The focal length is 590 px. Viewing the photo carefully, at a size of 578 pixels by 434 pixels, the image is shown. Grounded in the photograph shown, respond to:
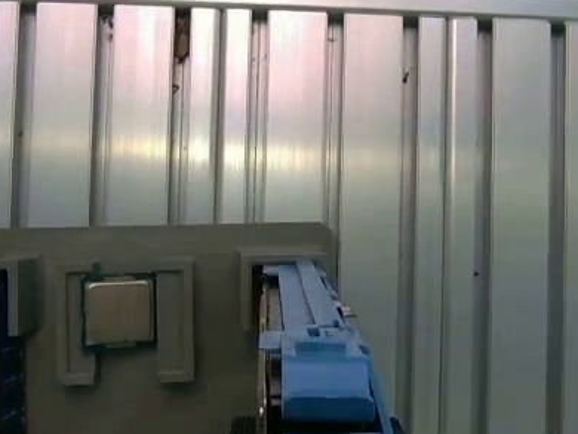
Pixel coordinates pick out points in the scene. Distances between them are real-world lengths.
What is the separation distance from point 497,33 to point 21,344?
0.955 feet

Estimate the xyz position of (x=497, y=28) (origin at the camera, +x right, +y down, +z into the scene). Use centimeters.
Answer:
(11.1, -10.0, 31.4)

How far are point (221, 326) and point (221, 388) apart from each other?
0.03 m

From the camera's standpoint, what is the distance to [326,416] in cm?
11.5

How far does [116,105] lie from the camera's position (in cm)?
30.1

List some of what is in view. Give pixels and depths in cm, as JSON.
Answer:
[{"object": "square chip", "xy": [120, 311], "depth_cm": 28.2}, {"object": "blue carrier bracket", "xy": [323, 421], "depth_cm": 11.5}]

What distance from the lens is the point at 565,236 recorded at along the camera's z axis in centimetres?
31.3

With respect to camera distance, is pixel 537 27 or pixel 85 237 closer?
pixel 85 237

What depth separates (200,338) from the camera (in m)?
0.29

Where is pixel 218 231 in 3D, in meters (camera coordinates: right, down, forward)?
(-0.035, 0.007, 0.295)

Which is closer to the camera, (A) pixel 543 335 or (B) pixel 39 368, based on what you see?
(B) pixel 39 368

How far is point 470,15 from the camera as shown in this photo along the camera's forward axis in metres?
0.31

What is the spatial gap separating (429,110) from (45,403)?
245mm

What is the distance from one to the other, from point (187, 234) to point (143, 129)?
0.06m

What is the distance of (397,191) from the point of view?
309 millimetres

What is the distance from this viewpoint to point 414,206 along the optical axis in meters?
0.31

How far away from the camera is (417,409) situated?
0.31 m
